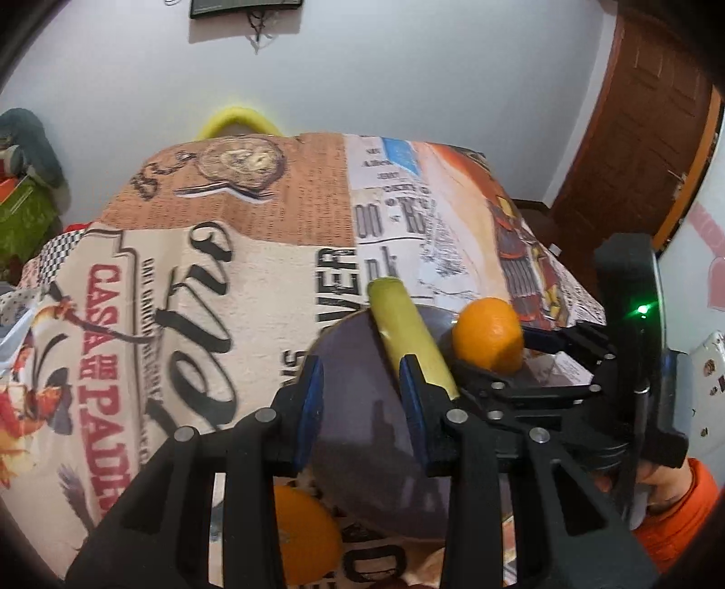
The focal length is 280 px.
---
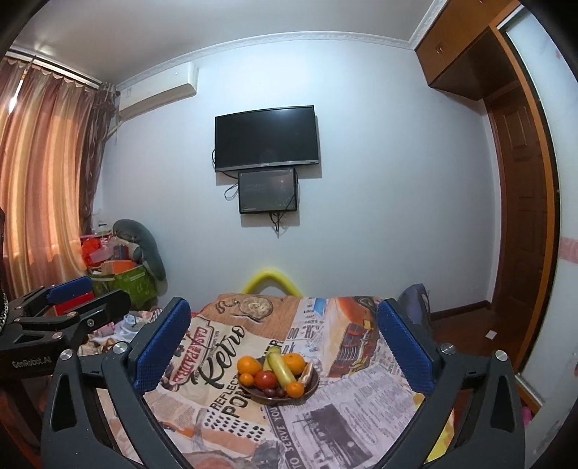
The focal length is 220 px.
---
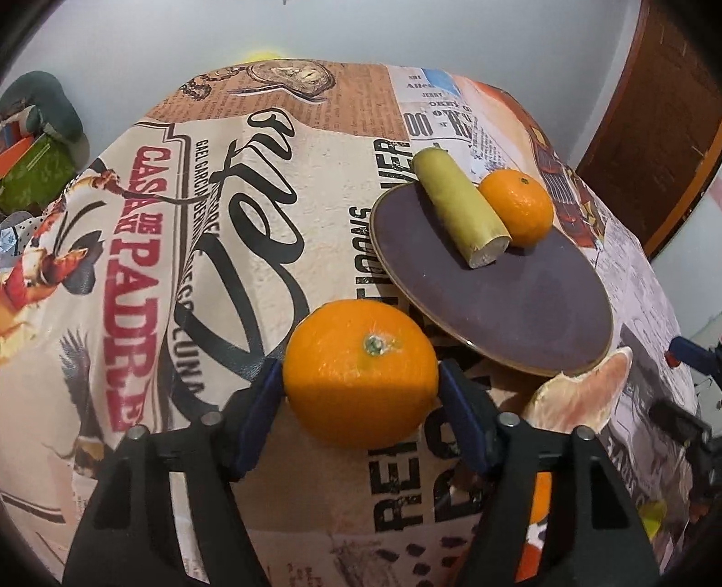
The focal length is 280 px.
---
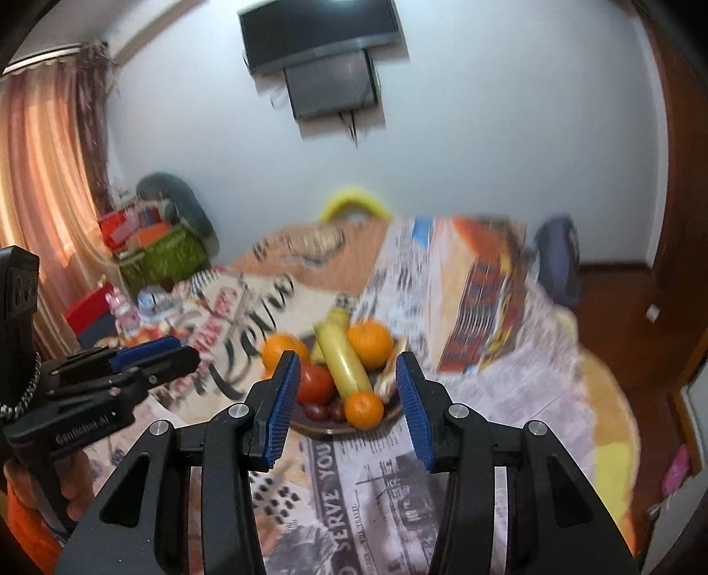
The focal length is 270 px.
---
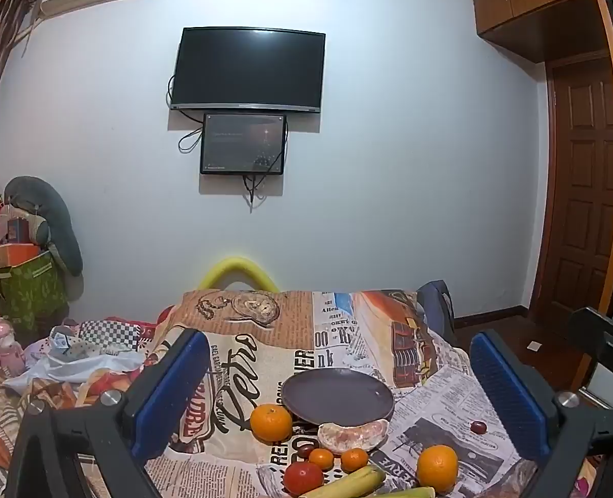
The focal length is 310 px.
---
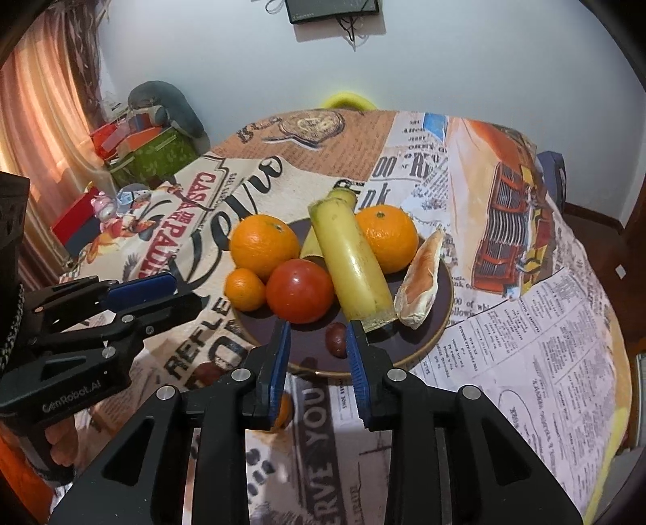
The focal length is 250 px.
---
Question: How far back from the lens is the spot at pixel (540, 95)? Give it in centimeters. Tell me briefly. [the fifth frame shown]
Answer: 165.8 centimetres or so.

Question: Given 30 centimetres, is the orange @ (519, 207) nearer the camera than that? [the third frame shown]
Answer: Yes.

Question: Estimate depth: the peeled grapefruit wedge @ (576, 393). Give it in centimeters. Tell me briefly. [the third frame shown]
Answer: Roughly 10.1 centimetres.

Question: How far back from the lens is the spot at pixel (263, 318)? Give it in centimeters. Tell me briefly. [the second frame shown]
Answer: Roughly 75.8 centimetres from the viewpoint.

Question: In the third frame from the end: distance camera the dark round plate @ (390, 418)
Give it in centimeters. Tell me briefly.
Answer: Estimated at 27.3 centimetres.

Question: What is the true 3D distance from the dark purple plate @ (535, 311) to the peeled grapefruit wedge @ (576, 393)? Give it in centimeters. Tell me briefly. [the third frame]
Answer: About 7.0 centimetres apart.

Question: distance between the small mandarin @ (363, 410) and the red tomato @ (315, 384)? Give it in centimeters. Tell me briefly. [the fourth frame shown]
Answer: Around 6.5 centimetres.

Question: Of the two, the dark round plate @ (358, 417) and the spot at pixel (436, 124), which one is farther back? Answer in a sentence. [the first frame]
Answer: The spot at pixel (436, 124) is more distant.

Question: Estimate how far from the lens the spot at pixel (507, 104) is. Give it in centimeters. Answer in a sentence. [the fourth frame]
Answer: It's about 87.0 centimetres away.

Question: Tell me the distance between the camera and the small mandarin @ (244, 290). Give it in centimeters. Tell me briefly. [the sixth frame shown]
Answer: About 17.5 centimetres.

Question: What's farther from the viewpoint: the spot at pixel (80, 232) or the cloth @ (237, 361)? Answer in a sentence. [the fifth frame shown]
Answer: The spot at pixel (80, 232) lies farther out.

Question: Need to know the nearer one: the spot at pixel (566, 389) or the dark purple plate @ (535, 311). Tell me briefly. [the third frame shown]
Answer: Closer: the spot at pixel (566, 389)

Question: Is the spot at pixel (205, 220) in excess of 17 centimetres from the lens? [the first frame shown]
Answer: Yes.

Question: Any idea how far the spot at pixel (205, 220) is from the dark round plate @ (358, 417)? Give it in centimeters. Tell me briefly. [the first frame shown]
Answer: ~23.0 centimetres

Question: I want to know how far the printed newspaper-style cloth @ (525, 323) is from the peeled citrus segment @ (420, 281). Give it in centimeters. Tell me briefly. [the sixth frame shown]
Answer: Around 11.3 centimetres, point to point.

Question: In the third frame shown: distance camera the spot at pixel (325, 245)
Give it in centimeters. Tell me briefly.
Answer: 17.5 centimetres or so.

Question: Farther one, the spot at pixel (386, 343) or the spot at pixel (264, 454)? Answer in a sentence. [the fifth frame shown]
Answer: That's the spot at pixel (386, 343).

